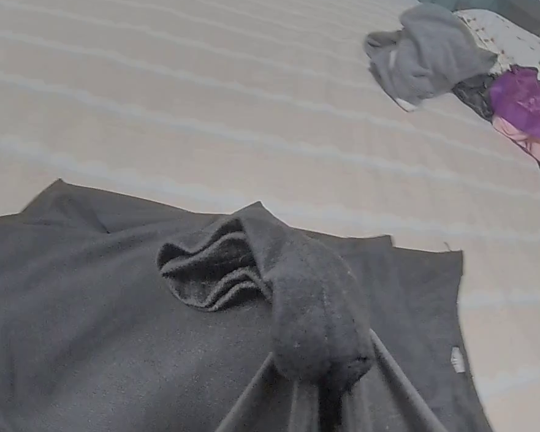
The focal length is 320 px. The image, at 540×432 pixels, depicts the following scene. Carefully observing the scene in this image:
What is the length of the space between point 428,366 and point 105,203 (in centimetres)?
24.5

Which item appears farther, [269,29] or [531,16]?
[531,16]

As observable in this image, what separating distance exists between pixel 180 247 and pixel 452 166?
33.4cm

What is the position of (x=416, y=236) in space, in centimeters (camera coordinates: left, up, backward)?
(-13.3, -2.2, -27.4)

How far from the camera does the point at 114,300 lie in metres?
0.176

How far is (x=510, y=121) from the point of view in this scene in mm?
437

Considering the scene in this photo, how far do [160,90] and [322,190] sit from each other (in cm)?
19.4

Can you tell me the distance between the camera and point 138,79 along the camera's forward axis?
12.33 inches

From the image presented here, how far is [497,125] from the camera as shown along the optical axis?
1.490 feet

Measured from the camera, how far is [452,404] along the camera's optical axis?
17.8 centimetres

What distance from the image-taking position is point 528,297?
0.256m

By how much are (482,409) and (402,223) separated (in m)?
0.171

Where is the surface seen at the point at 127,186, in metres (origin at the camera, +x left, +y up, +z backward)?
(0.111, 0.020, -0.242)

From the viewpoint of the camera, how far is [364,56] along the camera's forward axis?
1.561 feet

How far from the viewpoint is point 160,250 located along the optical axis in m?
0.185

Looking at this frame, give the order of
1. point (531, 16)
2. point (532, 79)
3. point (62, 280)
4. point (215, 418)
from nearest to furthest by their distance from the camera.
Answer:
1. point (215, 418)
2. point (62, 280)
3. point (532, 79)
4. point (531, 16)

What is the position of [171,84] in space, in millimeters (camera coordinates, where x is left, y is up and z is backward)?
(109, 136, -320)

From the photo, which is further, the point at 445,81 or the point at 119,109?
the point at 445,81

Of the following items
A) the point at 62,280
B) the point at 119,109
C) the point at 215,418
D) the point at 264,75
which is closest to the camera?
the point at 215,418

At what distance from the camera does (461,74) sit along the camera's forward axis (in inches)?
17.89

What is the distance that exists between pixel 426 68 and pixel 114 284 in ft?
1.439

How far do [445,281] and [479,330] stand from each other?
0.056m

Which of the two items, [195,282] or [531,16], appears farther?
[531,16]
